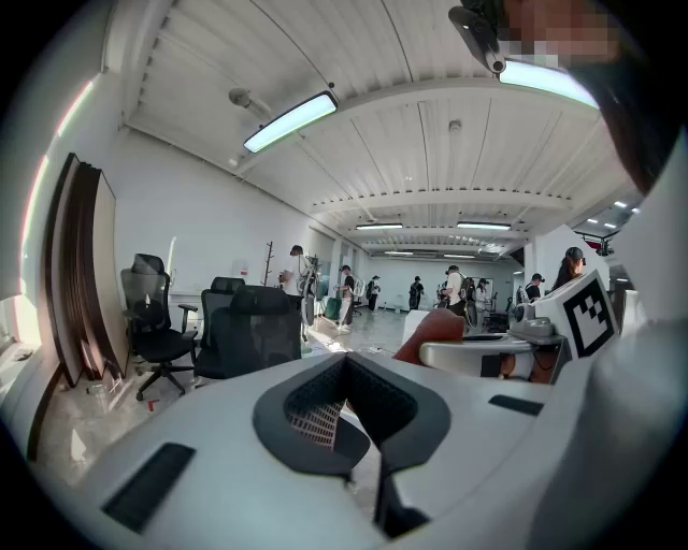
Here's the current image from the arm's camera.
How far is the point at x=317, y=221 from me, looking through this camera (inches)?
about 175.5 in
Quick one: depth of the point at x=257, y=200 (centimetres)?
about 281.1 cm
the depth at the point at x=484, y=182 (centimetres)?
about 194.4 cm
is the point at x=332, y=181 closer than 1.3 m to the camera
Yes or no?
no
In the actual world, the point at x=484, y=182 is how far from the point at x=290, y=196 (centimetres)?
about 376.3 cm
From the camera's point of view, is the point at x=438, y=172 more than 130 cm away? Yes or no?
yes
